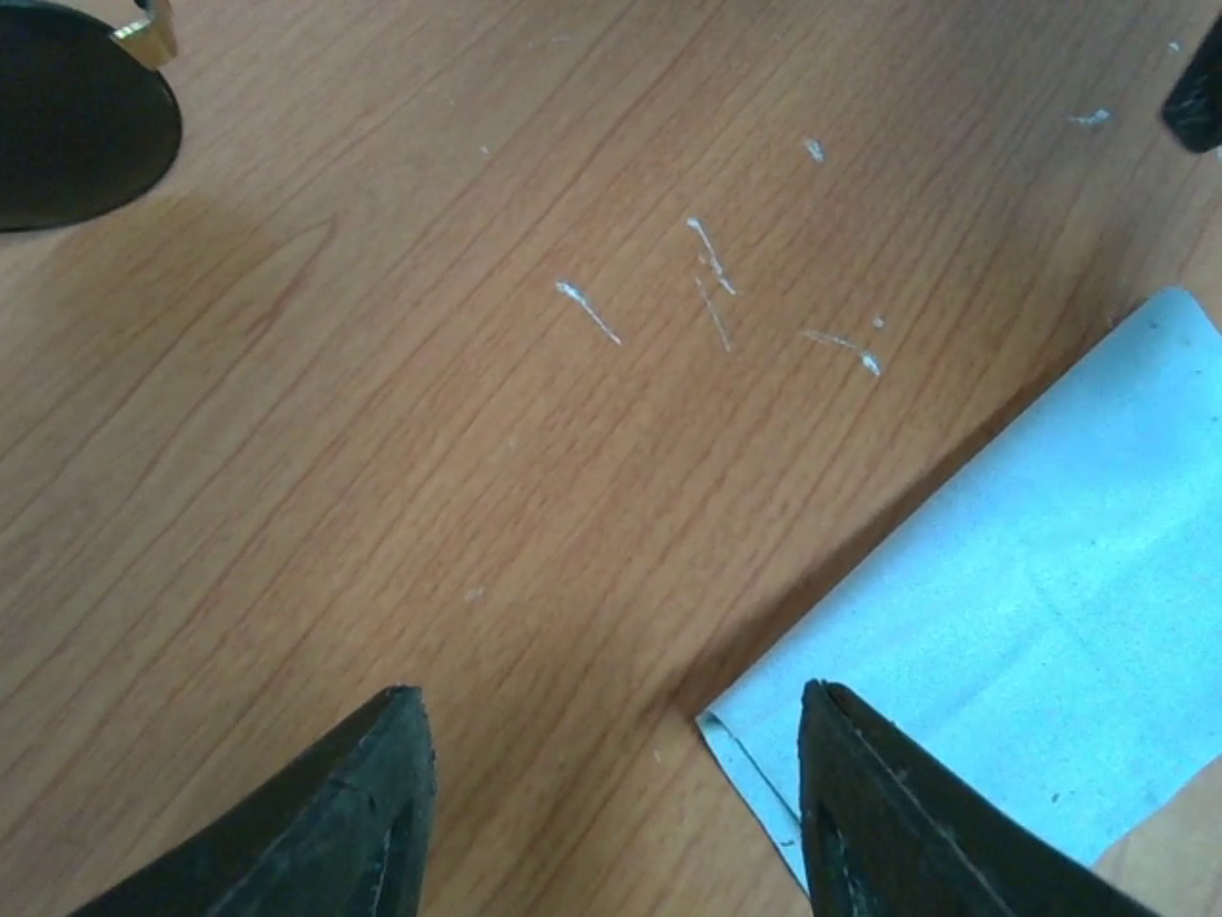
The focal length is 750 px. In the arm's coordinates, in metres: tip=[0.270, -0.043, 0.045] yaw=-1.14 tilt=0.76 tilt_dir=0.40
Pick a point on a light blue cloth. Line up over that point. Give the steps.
Light blue cloth: at (1032, 631)
Spot straight below the gripper: (609, 728)
Offset right in the image ≈ 0.078 m
Offset up in the image ≈ 0.017 m
Image right, in the arm's axes = (cos(yaw), sin(yaw)) = (cos(-1.14), sin(-1.14)) = (0.418, -0.909)
Image up, in the arm's axes = (-sin(yaw), cos(yaw)) = (0.909, 0.418)
Move = offset right × image right + offset up × image up = 0.078 × (0.418, -0.909) + 0.017 × (0.909, 0.418) = (0.048, -0.064) m
Goal = tip + move = (0.270, -0.043) + (0.048, -0.064) = (0.318, -0.107) m
Distance to move = √(0.048² + (-0.064)²) = 0.080 m
Already lined up (within 0.02 m)? 0.080 ≥ 0.02, so no
